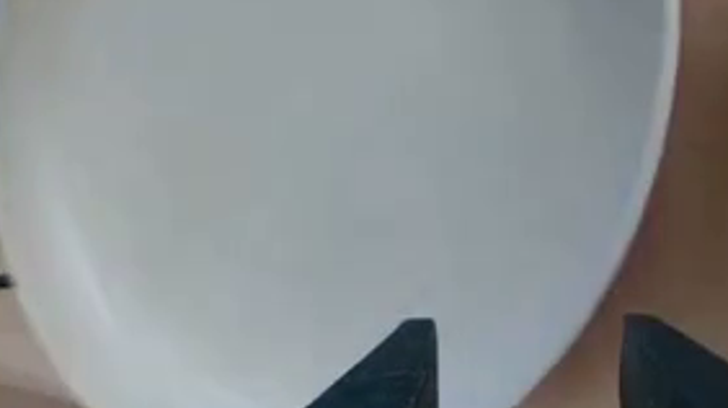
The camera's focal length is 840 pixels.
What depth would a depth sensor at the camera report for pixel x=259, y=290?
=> 0.246 metres.
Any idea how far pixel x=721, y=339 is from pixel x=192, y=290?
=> 0.196 metres.
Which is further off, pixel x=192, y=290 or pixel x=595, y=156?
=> Pixel x=192, y=290.
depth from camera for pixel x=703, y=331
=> 0.311 metres.
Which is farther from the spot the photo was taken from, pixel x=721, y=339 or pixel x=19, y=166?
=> Pixel x=721, y=339.
